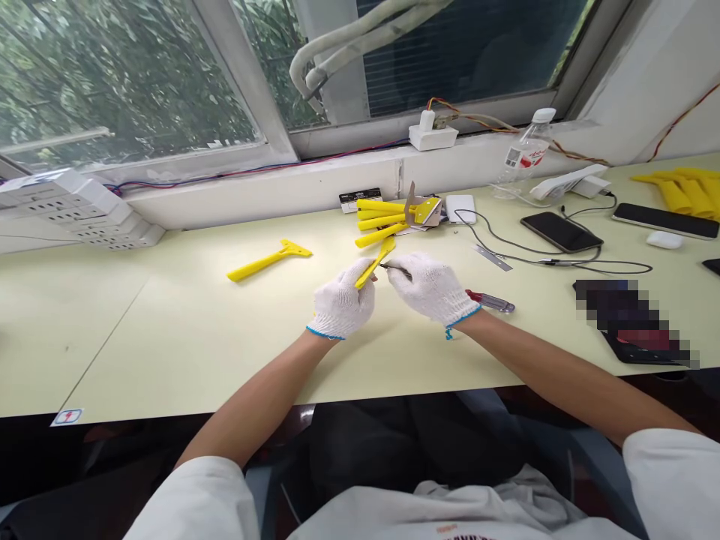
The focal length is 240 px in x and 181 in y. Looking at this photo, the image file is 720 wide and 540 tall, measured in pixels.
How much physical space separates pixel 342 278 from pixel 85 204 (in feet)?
2.171

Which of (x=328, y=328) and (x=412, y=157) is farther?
(x=412, y=157)

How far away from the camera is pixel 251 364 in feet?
1.667

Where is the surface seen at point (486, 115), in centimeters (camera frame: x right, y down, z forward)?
(29.0, -47.2, 55.5)

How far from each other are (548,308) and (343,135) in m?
0.673

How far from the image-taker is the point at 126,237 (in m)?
0.641

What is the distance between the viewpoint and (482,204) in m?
0.598

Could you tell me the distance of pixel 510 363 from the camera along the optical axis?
0.298 m

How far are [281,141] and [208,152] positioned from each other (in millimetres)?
189

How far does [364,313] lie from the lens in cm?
33.5

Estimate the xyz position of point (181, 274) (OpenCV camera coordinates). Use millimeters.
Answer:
(-437, 16, 581)

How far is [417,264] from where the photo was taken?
1.035 feet

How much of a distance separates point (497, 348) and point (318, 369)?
25.6cm

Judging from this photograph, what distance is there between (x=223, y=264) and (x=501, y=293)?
2.060ft

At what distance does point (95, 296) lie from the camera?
534mm

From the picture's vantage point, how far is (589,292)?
397 mm

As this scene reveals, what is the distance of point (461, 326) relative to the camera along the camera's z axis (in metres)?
0.308

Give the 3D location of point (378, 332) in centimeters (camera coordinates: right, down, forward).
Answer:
(3.0, 13.7, 39.3)

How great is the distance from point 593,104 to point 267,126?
72.2 cm
